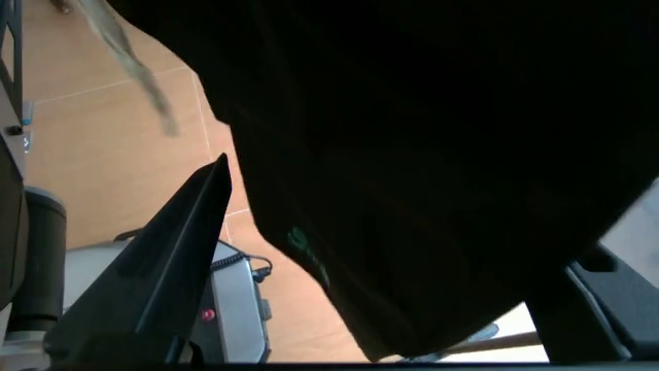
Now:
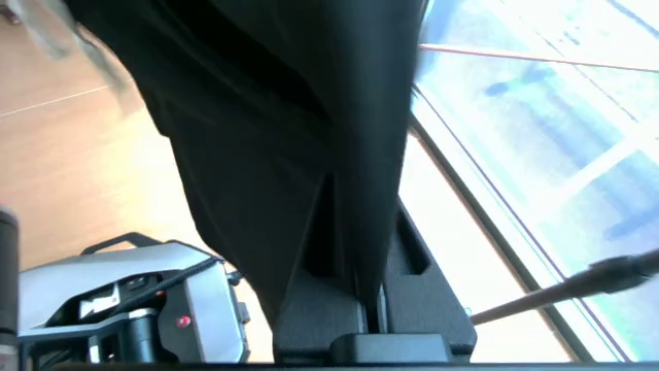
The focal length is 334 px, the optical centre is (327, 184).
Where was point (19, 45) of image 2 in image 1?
[68, 34]
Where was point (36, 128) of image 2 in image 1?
[78, 114]
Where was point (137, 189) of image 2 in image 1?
[169, 178]
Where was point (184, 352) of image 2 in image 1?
[207, 347]
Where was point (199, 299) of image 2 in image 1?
[224, 293]
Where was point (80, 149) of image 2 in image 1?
[117, 137]
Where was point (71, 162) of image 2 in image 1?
[108, 148]
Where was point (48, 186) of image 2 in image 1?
[86, 170]
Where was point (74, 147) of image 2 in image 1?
[112, 134]
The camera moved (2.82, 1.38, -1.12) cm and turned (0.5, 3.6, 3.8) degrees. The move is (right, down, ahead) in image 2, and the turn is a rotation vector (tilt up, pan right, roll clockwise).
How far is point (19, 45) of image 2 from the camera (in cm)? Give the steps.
Match in image 1: (68, 34)
Lens distortion: small
Without the rotation = (68, 34) rotated by (-0.5, -3.6, -3.8) degrees = (24, 49)
Parallax in x = 24 - 19 = 5 px, too small to triangulate
Depth ≈ 159.4 cm
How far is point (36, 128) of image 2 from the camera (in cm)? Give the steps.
Match in image 1: (78, 114)
Lens distortion: small
Without the rotation = (78, 114) rotated by (-0.5, -3.6, -3.8) degrees = (40, 132)
Parallax in x = 40 - 36 = 4 px, too small to triangulate
Depth ≈ 135.7 cm
